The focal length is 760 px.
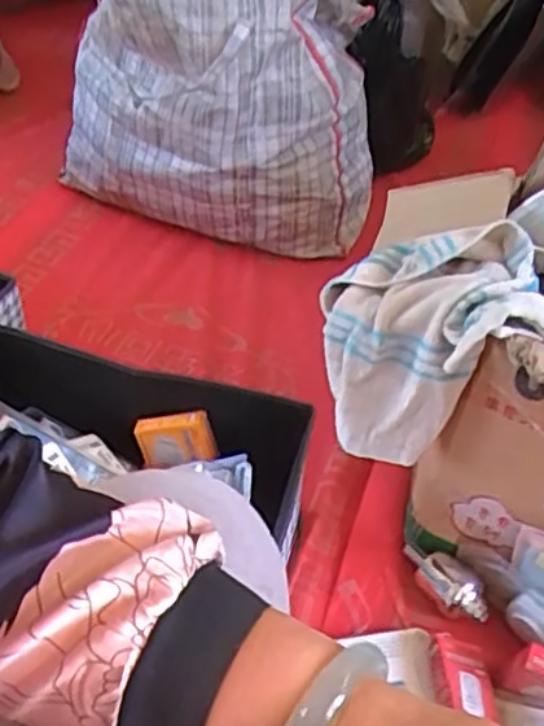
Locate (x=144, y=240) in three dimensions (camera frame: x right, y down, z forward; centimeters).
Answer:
(-23.8, -22.8, 140.8)

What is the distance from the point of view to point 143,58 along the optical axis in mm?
1206

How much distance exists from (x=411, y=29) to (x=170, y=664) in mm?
1654

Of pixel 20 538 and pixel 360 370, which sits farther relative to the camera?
pixel 360 370

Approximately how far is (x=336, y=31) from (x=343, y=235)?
0.354 m

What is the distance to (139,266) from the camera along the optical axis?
4.446 ft

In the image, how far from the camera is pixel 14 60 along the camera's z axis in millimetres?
1829

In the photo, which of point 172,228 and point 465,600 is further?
point 172,228

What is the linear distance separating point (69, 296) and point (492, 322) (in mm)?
831

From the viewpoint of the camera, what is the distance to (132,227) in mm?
1429

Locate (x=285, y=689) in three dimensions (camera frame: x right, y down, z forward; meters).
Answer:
(0.005, 0.123, 0.292)

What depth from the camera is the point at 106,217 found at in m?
1.446

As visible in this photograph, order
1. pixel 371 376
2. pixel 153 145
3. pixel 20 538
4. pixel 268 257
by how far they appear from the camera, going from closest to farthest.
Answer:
1. pixel 20 538
2. pixel 371 376
3. pixel 153 145
4. pixel 268 257

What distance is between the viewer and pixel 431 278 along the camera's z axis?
75.0cm

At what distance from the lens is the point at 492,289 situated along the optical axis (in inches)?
27.03

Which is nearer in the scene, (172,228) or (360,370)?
(360,370)

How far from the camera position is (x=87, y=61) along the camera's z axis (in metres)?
1.337

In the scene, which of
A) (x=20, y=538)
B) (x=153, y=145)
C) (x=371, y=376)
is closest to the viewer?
(x=20, y=538)

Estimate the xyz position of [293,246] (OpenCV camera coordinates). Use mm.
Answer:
(37, -207, 1363)

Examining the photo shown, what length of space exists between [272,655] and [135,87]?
43.89 inches

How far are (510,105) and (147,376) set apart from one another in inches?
49.75

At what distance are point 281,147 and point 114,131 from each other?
30.2 cm

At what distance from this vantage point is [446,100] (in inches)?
73.46
